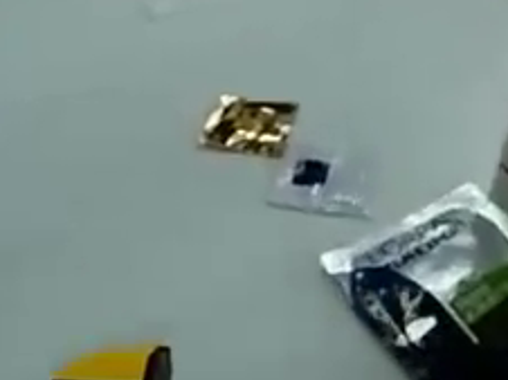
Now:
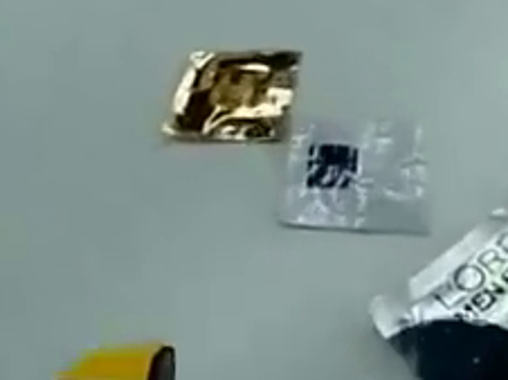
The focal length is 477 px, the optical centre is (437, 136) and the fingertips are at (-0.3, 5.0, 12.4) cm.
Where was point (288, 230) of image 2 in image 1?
[275, 209]
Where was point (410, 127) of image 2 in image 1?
[368, 155]
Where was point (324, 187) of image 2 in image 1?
[303, 185]
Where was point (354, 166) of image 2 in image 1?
[325, 174]
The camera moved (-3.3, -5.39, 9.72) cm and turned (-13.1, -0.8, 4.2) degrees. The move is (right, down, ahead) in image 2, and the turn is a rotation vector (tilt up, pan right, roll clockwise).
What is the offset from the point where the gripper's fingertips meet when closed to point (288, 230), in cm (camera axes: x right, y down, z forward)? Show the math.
In image 1: (275, 209)
Lens distortion: small
With the camera's turn undone = (275, 209) rotated by (13.1, 0.8, -4.2) degrees = (286, 111)
Disparity in y = 111 − 230 = -119 px
Pixels from centre = 111 − 136 = -25 px
Depth = (focal length × move down − pixels from centre × move ahead) / disparity = (477 × (-5.39) − (-25) × 9.72) / (-119) = (-2571.03 − (-243)) / (-119) = -2328.03 / (-119) = 19.6 cm
Right of the camera ≈ -6.4 cm
Down from the camera ≈ 4.0 cm
Offset = (right, down, depth) − fingertips = (-6.4, 4.0, 19.6) − (-0.3, 5.0, 12.4) = (-6.1, -1.0, 7.2) cm
Between the fingers? no
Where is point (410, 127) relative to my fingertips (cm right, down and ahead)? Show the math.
In image 1: (368, 155)
Lens distortion: small
With the camera's turn undone = (368, 155) rotated by (13.1, 0.8, -4.2) degrees = (371, 50)
Disparity in y = 50 − 127 = -77 px
Pixels from centre = 50 − 136 = -86 px
Depth = (focal length × move down − pixels from centre × move ahead) / disparity = (477 × (-5.39) − (-86) × 9.72) / (-77) = (-2571.03 − (-835.92)) / (-77) = -1735.11 / (-77) = 22.5 cm
Right of the camera = (x − centre x) × depth / focal length = (410 − 437) × 22.5 / 477 = -1.3 cm
Down from the camera = (y − centre y) × depth / focal length = (127 − 136) × 22.5 / 477 = -0.4 cm
Offset = (right, down, depth) − fingertips = (-1.3, -0.4, 22.5) − (-0.3, 5.0, 12.4) = (-1.0, -5.4, 10.1) cm
Between the fingers? no
